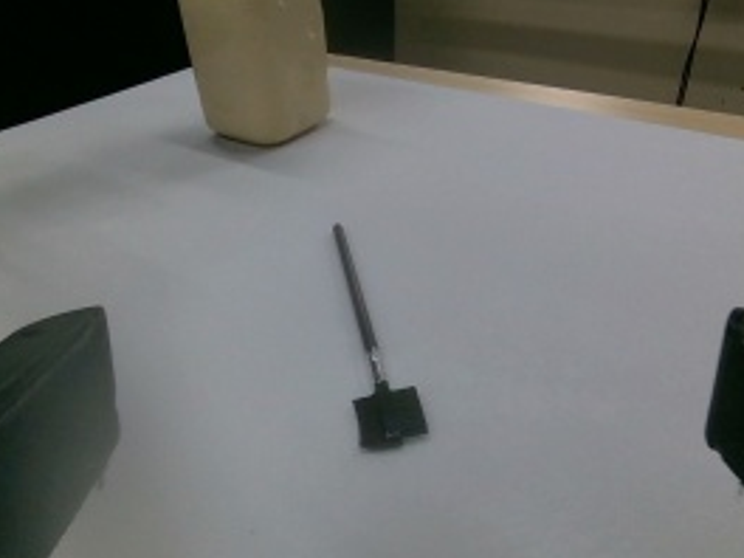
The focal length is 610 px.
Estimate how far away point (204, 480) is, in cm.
21.7
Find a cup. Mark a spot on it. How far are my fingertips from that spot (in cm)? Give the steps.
Where the fingertips would meet: at (402, 321), depth ≈ 11.2 cm
Cup: at (252, 23), depth ≈ 40.8 cm
Ahead = object depth - fingertip depth = 40.8 - 11.2 = 29.6 cm
Right of the fingertips ≈ -7.6 cm
Down from the fingertips ≈ -18.1 cm
Straight-line distance = √(ahead² + right² + down²) = √(29.6² + (-7.6)² + (-18.1)²) = 35.5 cm
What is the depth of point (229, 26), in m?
0.412
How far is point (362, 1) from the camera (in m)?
1.402
